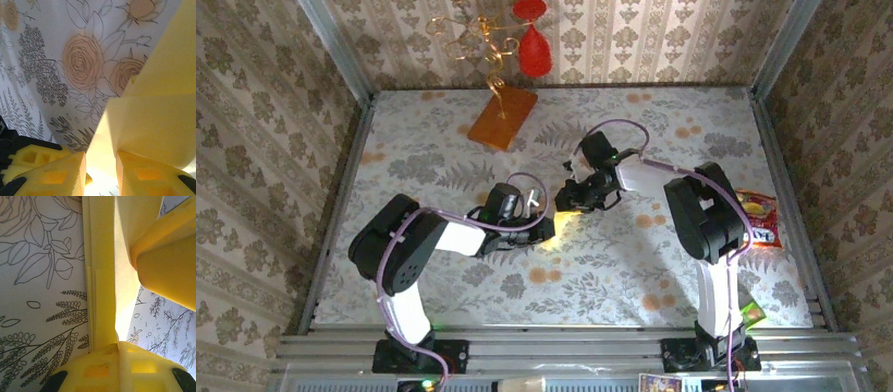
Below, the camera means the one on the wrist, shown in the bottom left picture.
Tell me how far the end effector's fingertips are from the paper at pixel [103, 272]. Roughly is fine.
0.04 meters
